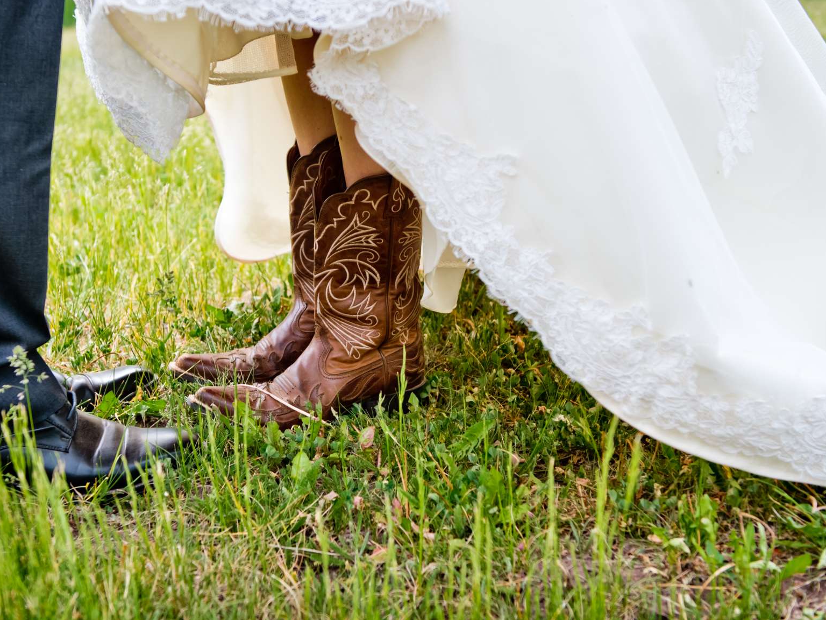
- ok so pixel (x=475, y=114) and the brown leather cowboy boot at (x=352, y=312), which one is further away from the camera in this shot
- The brown leather cowboy boot at (x=352, y=312).
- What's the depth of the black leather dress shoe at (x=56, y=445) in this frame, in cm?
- Roughly 101.0 centimetres.
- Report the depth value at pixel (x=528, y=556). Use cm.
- Roughly 89.0 centimetres.
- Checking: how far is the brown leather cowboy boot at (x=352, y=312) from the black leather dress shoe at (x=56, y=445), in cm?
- Roughly 32.6 centimetres.
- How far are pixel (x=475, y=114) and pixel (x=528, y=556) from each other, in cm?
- Roughly 36.8 centimetres.
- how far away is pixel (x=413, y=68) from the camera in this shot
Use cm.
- Roughly 98.0 centimetres.
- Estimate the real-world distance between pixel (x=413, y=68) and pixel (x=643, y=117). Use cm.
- Roughly 19.9 centimetres.
